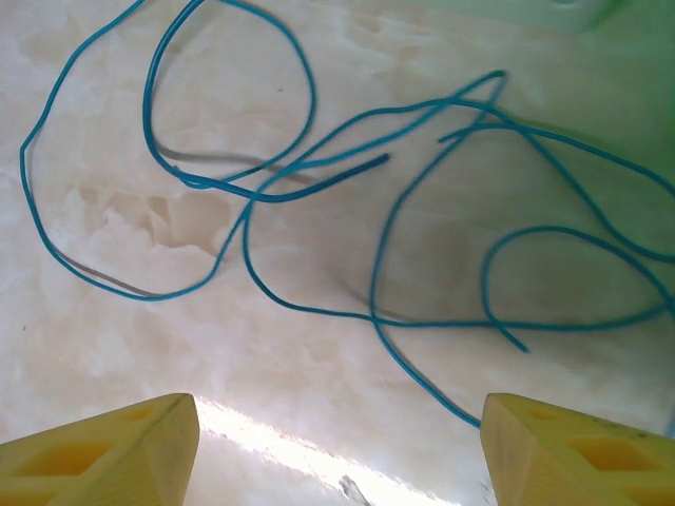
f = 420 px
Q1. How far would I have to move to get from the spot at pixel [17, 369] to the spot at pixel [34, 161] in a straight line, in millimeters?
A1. Somewhere around 98 millimeters.

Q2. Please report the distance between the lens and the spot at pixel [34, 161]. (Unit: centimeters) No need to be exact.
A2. About 19 centimeters from the camera.

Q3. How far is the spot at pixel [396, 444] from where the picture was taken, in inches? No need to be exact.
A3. Somewhere near 6 inches.

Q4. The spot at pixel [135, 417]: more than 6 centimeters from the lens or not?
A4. yes

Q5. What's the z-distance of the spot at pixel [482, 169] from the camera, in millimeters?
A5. Maybe 154 millimeters.

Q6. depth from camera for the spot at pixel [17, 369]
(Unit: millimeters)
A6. I'd say 193 millimeters.

